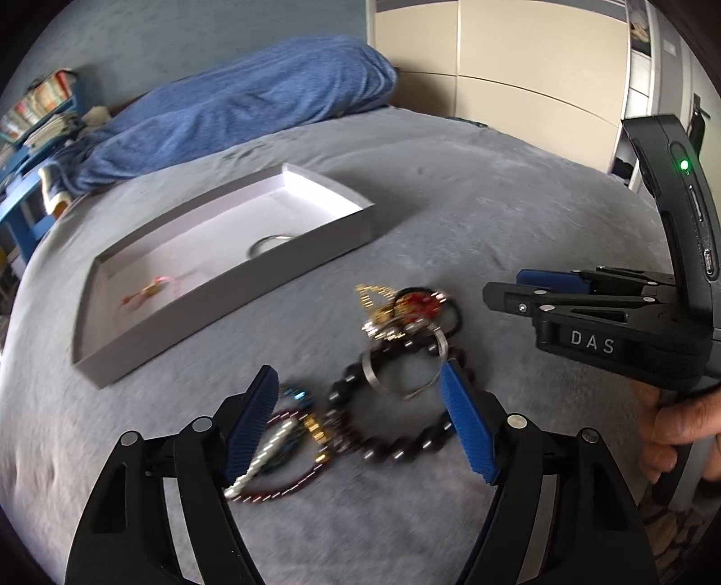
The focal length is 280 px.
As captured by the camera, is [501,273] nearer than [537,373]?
No

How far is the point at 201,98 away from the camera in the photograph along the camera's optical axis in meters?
0.709

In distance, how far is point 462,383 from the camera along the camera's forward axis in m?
0.093

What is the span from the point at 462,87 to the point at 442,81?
154mm

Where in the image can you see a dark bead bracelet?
(396, 432)

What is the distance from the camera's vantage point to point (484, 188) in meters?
0.348

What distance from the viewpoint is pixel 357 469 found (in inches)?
4.78

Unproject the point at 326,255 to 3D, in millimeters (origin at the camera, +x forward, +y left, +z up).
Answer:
(232, 30, 35)

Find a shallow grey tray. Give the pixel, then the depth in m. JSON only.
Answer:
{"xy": [288, 275], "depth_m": 0.218}

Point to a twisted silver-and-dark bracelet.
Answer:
(266, 455)

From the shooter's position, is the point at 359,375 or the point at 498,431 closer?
the point at 498,431

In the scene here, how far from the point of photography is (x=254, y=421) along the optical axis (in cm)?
8.2

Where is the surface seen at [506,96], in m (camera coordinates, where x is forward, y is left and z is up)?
(0.915, -0.682, 0.947)

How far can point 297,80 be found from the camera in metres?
0.744

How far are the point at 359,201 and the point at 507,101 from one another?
128.1 centimetres

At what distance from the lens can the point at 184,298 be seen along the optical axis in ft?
0.534

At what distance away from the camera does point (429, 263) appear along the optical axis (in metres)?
0.233

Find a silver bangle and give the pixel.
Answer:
(405, 365)

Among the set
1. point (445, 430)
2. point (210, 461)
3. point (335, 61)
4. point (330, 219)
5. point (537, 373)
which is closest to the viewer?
point (210, 461)

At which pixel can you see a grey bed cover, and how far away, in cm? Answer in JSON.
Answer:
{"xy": [473, 216], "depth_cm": 29.1}

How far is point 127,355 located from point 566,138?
4.645 feet

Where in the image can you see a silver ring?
(270, 245)

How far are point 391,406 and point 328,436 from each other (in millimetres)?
40
